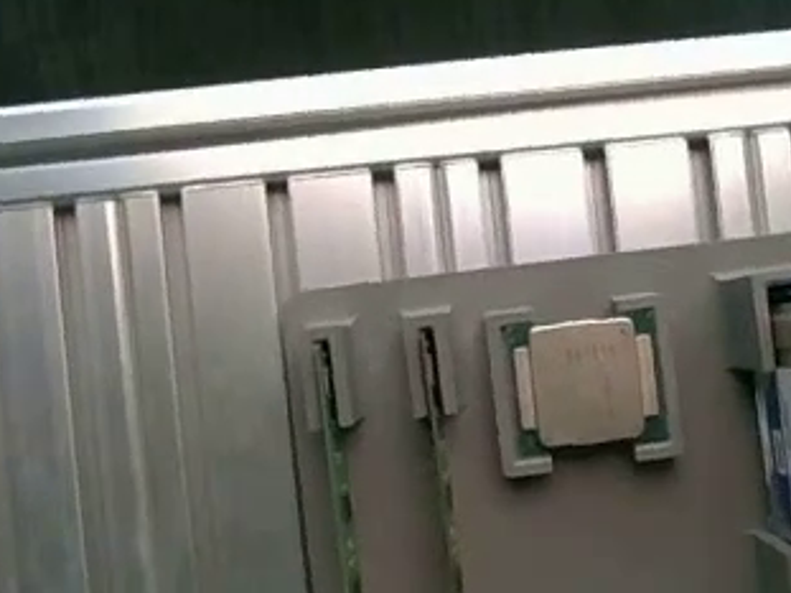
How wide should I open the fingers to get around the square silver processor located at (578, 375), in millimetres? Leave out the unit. 43
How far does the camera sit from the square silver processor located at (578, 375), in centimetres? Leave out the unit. 35
